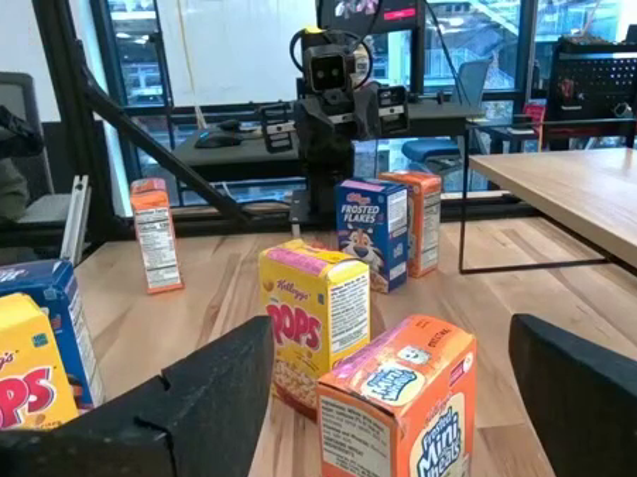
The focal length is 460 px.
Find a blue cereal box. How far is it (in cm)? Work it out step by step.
Location: (370, 199)
Endpoints: (372, 179), (372, 288)
Size in pixels = 288 - 179 = 109 px
Physical size ≈ 12.9 cm
Distance = focal length · physical size / size in pixels = 460 · 12.9 / 109 = 54.4 cm
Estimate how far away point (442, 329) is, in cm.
22.1
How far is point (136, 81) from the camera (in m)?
3.408
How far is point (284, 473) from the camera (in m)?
0.299
